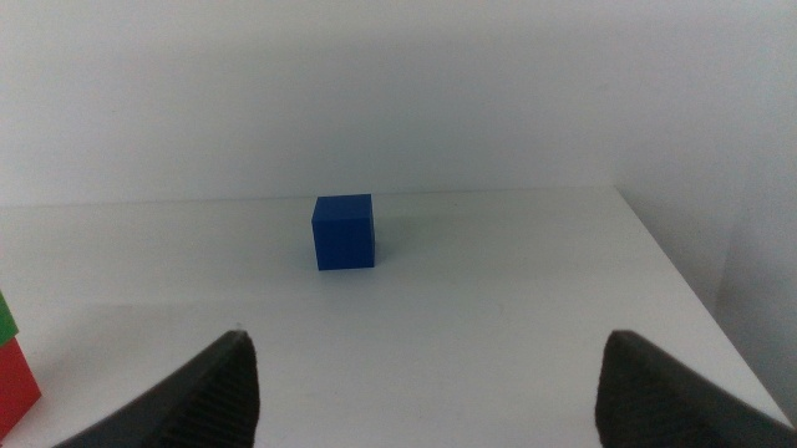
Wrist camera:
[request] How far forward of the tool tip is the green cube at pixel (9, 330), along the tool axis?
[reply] 19.6 cm
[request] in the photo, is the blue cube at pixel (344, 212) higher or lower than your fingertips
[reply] higher
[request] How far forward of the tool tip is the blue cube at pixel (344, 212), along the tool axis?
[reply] 36.8 cm
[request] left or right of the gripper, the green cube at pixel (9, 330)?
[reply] left
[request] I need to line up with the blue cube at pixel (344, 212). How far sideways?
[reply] left 5.6 cm
